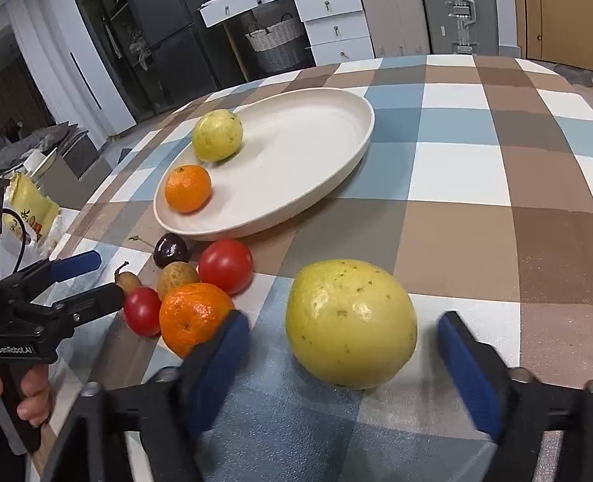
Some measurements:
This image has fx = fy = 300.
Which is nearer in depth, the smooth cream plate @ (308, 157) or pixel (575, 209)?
Pixel (575, 209) is closest.
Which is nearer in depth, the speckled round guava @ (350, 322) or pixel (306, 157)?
The speckled round guava @ (350, 322) is closest.
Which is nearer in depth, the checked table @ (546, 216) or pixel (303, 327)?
Pixel (303, 327) is closest.
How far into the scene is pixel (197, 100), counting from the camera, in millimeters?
Its depth is about 652 mm.
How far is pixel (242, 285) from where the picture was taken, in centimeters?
Close to 19.9 cm.
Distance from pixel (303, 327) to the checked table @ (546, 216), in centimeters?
I'd say 18.3 cm.
